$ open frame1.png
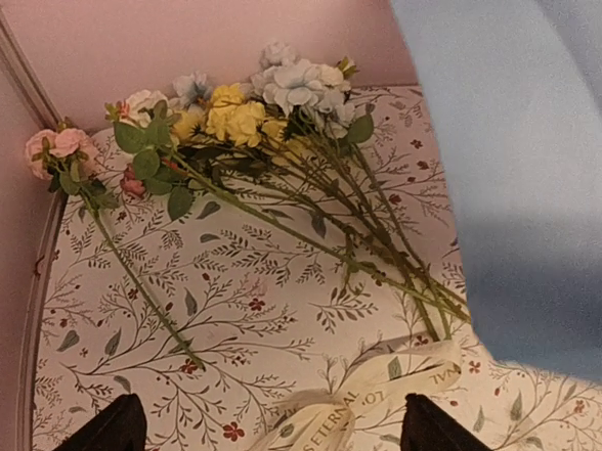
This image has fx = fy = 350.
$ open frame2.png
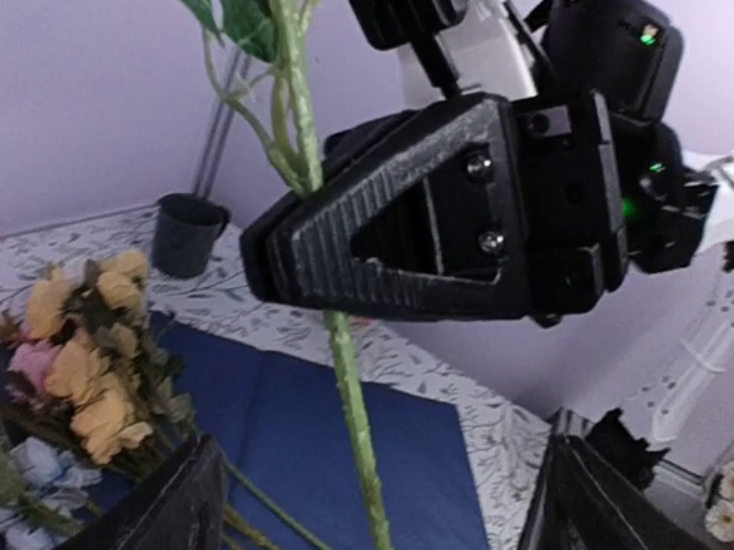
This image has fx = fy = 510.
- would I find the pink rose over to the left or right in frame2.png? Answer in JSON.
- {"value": "left"}
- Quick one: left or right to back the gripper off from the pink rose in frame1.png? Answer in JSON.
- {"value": "right"}
